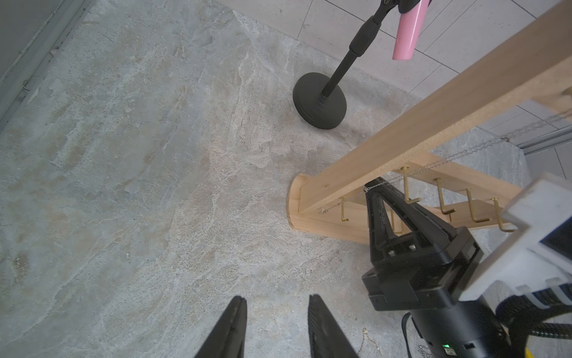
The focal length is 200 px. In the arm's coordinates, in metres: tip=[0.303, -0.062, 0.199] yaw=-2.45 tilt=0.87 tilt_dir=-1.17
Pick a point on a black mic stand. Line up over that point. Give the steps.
Black mic stand: at (320, 103)
Spot straight below the gripper: (231, 278)
Error right in the image: about 0.138 m
Error up in the image: about 0.283 m
Image right, in the arm's axes = (cos(yaw), sin(yaw)) = (cos(-2.45), sin(-2.45)) = (-0.770, -0.638)
Image up, in the arm's axes = (-sin(yaw), cos(yaw)) = (0.638, -0.770)
Move = error right * image right + error up * image up = 0.138 * (-0.770, -0.638) + 0.283 * (0.638, -0.770) = (0.074, -0.306) m
Target = tip + move = (0.303, -0.062) + (0.074, -0.306) = (0.377, -0.368) m
Distance to move = sqrt(0.074^2 + (-0.306)^2) = 0.315 m
Lined up already (within 0.02 m)? 0.315 >= 0.02, so no
